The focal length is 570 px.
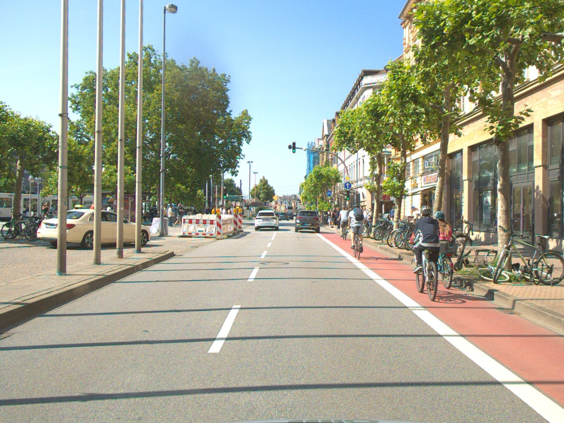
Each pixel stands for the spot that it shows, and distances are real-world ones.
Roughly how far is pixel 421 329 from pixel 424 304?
6.87 feet

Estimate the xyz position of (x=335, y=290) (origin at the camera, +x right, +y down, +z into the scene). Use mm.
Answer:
(1011, 1426, 10765)

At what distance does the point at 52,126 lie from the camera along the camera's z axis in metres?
28.6

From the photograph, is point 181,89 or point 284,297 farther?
point 181,89

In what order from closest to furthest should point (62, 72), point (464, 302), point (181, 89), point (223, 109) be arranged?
point (464, 302) → point (62, 72) → point (181, 89) → point (223, 109)

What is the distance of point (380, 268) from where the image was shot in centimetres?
1548

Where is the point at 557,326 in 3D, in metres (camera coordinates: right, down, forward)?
(3.89, 1.54, 7.90)

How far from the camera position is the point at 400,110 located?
59.8ft

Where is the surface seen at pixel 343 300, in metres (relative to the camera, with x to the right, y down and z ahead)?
(1.04, 1.44, 9.59)

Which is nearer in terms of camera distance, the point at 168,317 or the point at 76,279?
the point at 168,317

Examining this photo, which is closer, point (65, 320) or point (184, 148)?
point (65, 320)

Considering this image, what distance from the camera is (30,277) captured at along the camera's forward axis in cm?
1159

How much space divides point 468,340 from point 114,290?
22.1ft

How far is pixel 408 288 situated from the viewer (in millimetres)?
11455

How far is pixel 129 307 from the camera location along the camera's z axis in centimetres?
911

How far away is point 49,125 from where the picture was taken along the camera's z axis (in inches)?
1123

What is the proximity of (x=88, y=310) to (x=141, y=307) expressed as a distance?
0.79 metres

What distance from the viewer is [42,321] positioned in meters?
8.17

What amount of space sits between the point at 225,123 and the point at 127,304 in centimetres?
5355

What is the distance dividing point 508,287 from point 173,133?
49.3 m

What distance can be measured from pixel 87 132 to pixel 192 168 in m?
11.9

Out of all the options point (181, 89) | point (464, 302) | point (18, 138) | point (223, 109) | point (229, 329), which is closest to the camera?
point (229, 329)

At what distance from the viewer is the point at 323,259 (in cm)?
1762
